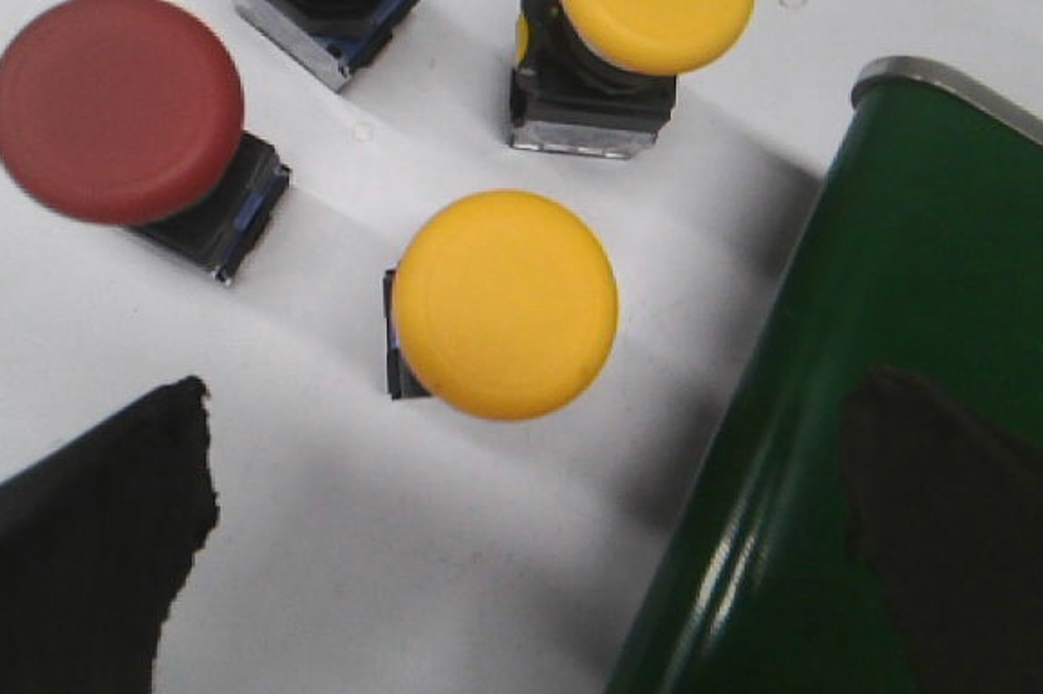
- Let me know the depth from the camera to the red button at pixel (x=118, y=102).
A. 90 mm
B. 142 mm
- B. 142 mm
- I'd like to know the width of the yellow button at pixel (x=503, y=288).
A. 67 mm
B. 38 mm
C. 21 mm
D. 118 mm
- B. 38 mm
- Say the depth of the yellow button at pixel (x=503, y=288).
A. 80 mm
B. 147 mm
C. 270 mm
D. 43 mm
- B. 147 mm
